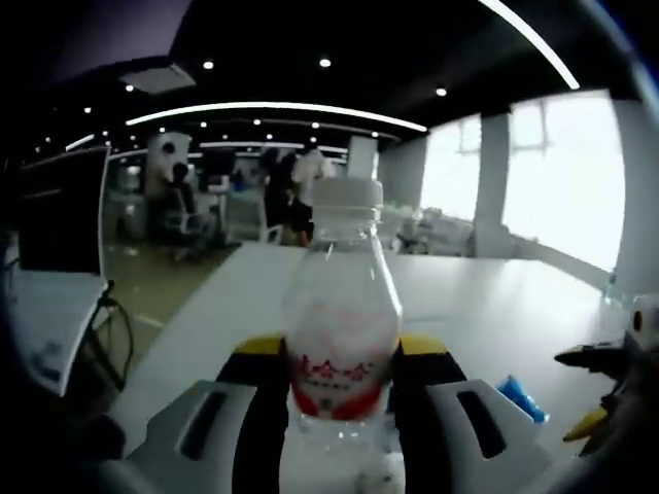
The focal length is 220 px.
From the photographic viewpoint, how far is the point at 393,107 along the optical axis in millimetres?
3571

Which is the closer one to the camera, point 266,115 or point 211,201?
point 211,201

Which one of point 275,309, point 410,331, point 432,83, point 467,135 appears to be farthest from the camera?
point 467,135

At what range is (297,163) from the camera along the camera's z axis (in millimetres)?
2443

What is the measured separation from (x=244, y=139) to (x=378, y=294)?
5.92 metres

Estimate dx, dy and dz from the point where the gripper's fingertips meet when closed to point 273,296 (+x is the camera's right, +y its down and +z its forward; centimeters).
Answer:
(-17.8, 10.4, 45.3)

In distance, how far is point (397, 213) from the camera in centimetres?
227.0

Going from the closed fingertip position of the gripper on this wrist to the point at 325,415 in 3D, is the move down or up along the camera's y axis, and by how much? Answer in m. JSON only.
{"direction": "down", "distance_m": 0.032}

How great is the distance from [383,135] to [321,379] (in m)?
5.83

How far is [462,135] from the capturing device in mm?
2981

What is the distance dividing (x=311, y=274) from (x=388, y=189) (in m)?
6.11

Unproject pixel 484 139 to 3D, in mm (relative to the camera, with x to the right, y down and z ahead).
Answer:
(2174, -1518, 2447)

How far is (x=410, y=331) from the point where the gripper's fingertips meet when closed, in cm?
42.9

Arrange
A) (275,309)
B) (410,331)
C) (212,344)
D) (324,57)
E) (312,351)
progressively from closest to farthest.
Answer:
1. (312,351)
2. (212,344)
3. (410,331)
4. (275,309)
5. (324,57)

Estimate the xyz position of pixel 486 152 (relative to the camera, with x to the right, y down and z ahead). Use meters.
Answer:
(2.151, -1.287, 2.438)

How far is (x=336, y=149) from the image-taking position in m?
5.28

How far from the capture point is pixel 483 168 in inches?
99.95

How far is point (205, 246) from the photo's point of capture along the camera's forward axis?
9.134ft

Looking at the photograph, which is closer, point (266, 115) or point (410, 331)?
point (410, 331)

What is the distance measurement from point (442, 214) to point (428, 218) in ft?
0.82

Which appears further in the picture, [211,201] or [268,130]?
[268,130]

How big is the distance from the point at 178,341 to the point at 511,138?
343.7 cm

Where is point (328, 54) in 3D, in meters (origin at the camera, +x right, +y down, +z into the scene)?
(-0.121, -2.473, 2.086)

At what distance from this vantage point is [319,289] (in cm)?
7.9

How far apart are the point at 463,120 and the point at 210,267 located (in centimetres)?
458.4

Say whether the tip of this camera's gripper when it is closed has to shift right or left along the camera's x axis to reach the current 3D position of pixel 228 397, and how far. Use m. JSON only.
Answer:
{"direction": "left", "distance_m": 0.033}

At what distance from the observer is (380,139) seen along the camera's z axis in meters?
5.35
